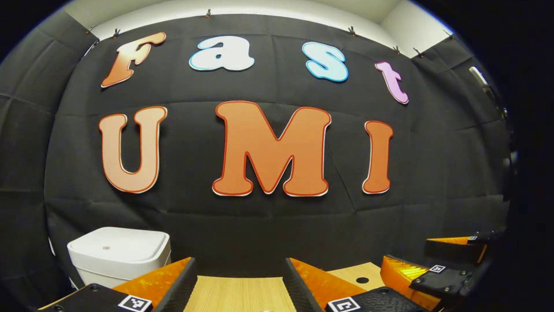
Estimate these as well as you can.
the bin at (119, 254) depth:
19.4 cm
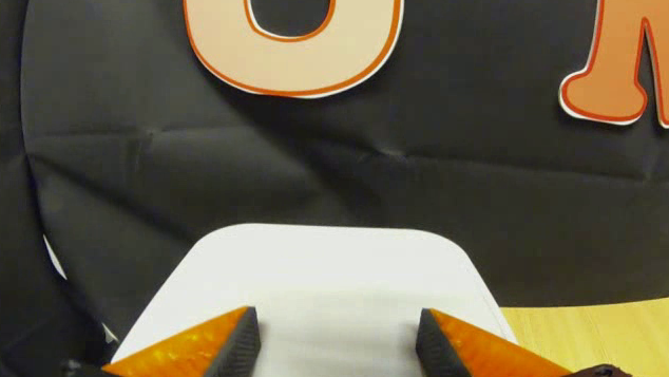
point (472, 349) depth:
11.1 cm
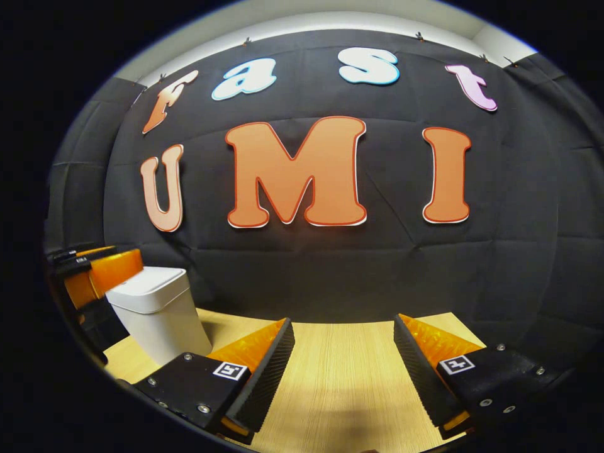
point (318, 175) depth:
45.5 cm
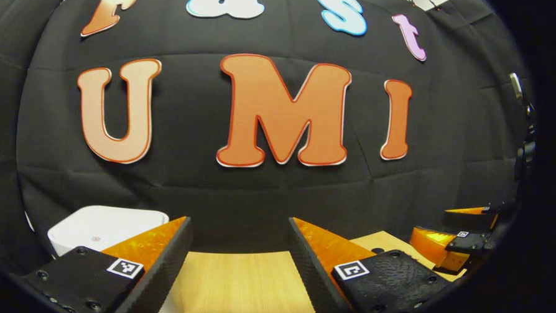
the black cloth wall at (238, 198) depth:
49.4 cm
